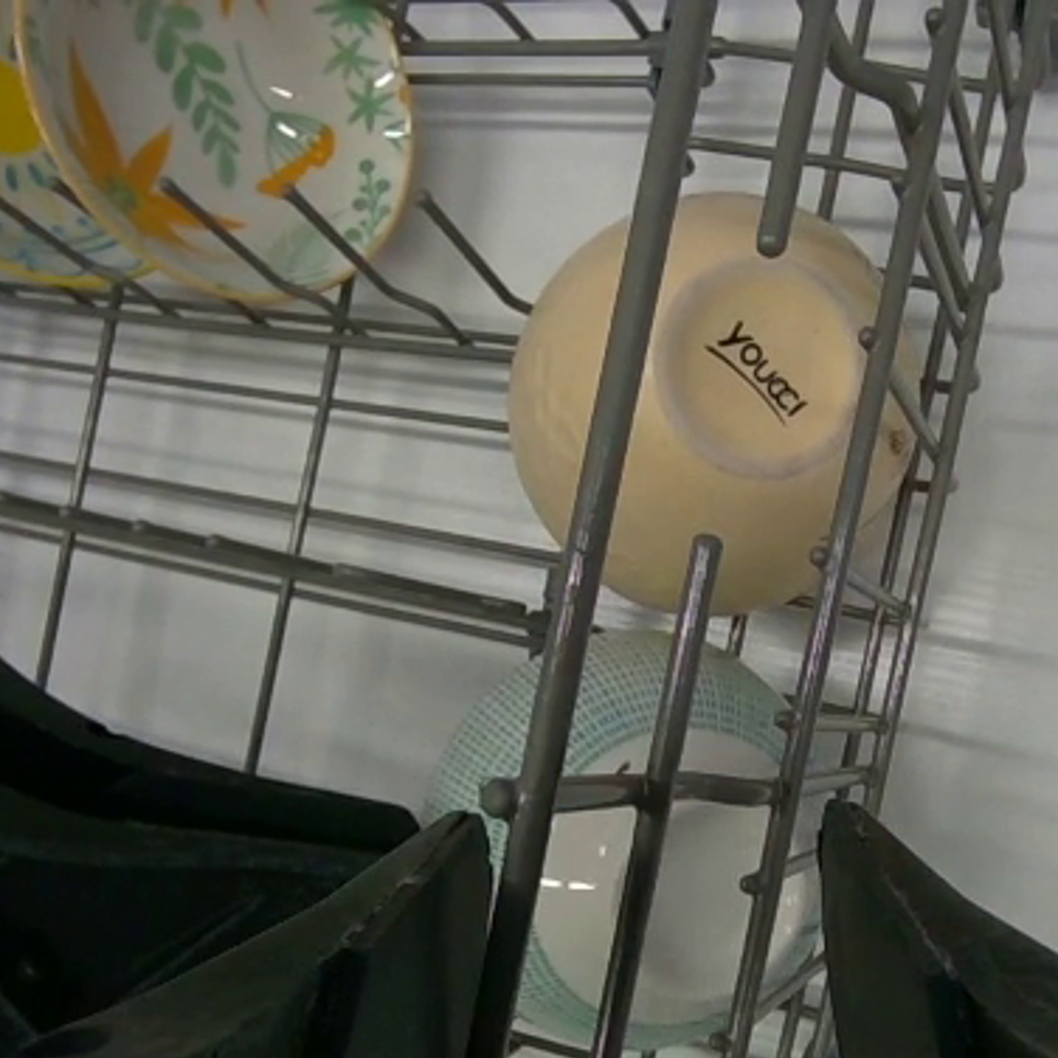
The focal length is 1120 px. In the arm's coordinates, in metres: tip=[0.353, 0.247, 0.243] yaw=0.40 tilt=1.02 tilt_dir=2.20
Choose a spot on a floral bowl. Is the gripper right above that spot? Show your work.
Floral bowl: at (218, 99)
Spot straight below the gripper: (676, 825)
Error right in the picture ≈ -0.210 m
Error up in the picture ≈ 0.236 m
Picture right, in the arm's axes = (cos(yaw), sin(yaw)) = (cos(0.40), sin(0.40)) = (0.921, 0.389)
Picture up, in the arm's axes = (-sin(yaw), cos(yaw)) = (-0.389, 0.921)
Move = error right * picture right + error up * picture up = -0.210 * (0.921, 0.389) + 0.236 * (-0.389, 0.921) = (-0.285, 0.136) m
Goal = tip + move = (0.353, 0.247) + (-0.285, 0.136) = (0.068, 0.383) m
Distance to move = sqrt((-0.285)^2 + 0.136^2) = 0.316 m
Lined up (within 0.02 m)? 0.316 >= 0.02, so no
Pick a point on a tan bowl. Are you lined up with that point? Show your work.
Tan bowl: at (749, 395)
Spot straight below the gripper: (676, 825)
Error right in the picture ≈ -0.013 m (as if seen from straight overhead; perspective puts the point's pixel right of the landing spot)
Error up in the picture ≈ 0.091 m
Picture right, in the arm's axes = (cos(yaw), sin(yaw)) = (cos(0.40), sin(0.40)) = (0.921, 0.389)
Picture up, in the arm's axes = (-sin(yaw), cos(yaw)) = (-0.389, 0.921)
Move = error right * picture right + error up * picture up = -0.013 * (0.921, 0.389) + 0.091 * (-0.389, 0.921) = (-0.047, 0.079) m
Goal = tip + move = (0.353, 0.247) + (-0.047, 0.079) = (0.306, 0.326) m
Distance to move = sqrt((-0.047)^2 + 0.079^2) = 0.092 m
Lined up (within 0.02 m)? 0.092 >= 0.02, so no
